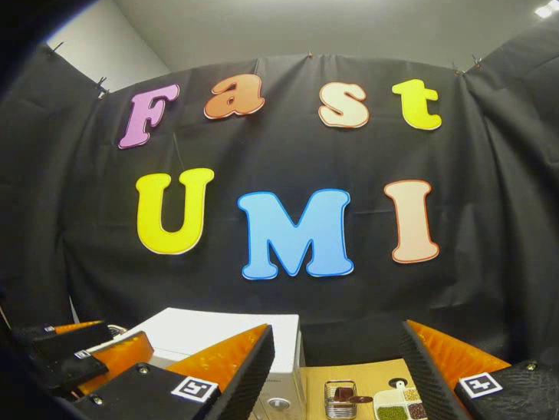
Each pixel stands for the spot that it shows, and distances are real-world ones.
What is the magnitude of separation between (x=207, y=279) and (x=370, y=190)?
1.987ft

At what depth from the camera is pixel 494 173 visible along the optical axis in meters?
0.598

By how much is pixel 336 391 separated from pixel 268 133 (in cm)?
84.7

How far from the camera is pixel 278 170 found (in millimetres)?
753

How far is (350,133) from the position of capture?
29.73 inches

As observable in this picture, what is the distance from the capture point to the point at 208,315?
0.607 meters

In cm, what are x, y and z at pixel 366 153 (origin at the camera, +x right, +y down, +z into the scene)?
(27.6, -21.1, 74.1)

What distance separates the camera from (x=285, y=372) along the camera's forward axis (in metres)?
0.330

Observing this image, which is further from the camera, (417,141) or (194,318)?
(417,141)

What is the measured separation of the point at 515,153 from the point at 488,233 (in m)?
0.342

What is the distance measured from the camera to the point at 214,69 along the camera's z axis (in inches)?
32.57

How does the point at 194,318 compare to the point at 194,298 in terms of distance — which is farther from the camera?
the point at 194,298

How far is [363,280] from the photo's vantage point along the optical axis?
0.684 meters

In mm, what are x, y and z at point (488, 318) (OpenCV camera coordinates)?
(705, 432, 534)

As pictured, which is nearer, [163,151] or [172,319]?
[172,319]

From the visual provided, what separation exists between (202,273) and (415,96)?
1.051 metres

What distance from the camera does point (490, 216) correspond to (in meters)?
0.599

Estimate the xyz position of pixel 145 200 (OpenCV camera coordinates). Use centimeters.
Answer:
(-47.5, -4.2, 76.1)

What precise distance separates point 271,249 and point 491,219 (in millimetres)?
748

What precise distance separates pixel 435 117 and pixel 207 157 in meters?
0.839

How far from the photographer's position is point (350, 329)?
0.656m
